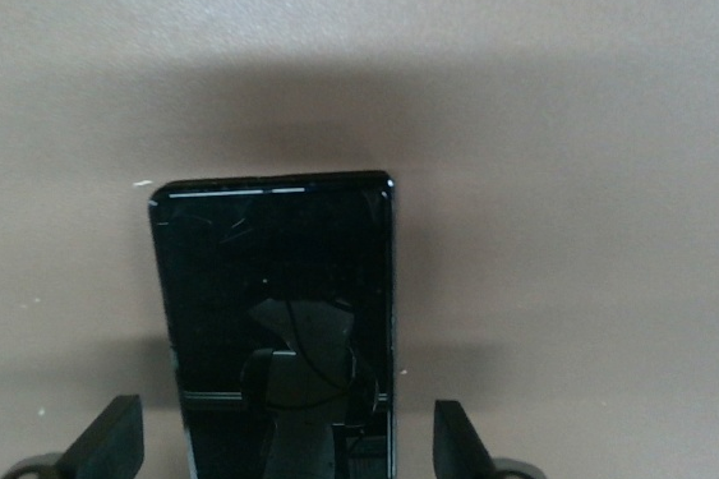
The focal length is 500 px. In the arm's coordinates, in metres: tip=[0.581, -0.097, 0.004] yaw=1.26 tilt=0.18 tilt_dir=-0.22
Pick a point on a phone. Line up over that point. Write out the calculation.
Phone: pixel (277, 330)
Going straight down, the gripper lands at: (292, 410)
Offset right in the image ≈ -0.003 m
Offset up in the image ≈ 0.035 m
Image right, in the arm's axes = (cos(yaw), sin(yaw)) = (cos(1.26), sin(1.26)) = (0.306, 0.952)
Image up, in the arm's axes = (-sin(yaw), cos(yaw)) = (-0.952, 0.306)
Move = offset right × image right + offset up × image up = -0.003 × (0.306, 0.952) + 0.035 × (-0.952, 0.306) = (-0.034, 0.008) m
New position = tip + move = (0.581, -0.097) + (-0.034, 0.008) = (0.547, -0.089) m
Length of the move = √((-0.034)² + 0.008²) = 0.035 m
Lined up to begin with (within 0.02 m)? 0.035 ≥ 0.02, so no
